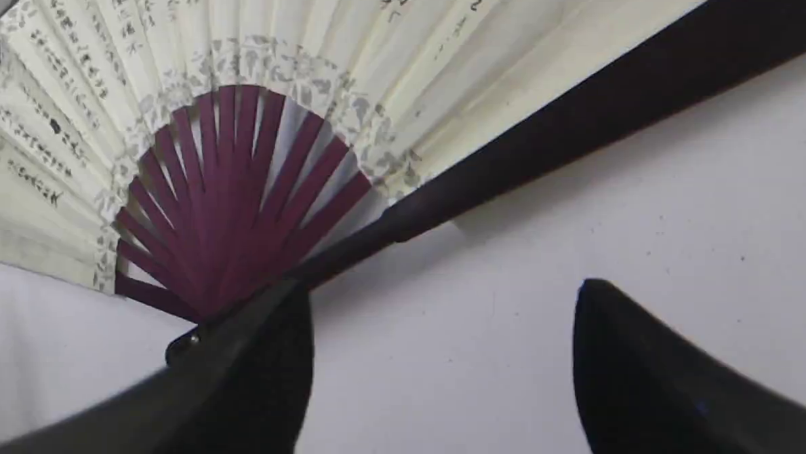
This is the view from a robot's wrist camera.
> Work out how far the gripper fingertips are from the fan located at column 167, row 61.
(A) 0.23 m
(B) 0.42 m
A
